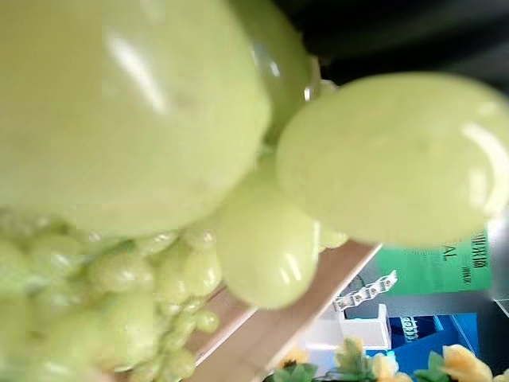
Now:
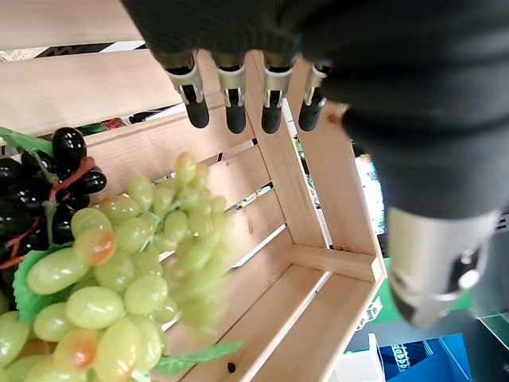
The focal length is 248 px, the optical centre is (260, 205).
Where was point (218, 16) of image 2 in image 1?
moved
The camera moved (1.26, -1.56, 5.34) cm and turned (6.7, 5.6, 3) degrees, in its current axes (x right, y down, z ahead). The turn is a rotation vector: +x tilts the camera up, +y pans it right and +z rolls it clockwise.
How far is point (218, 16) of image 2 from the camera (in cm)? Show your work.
Same point in image 1: it moved, so can't triangulate
Depth ≈ 6.3 cm
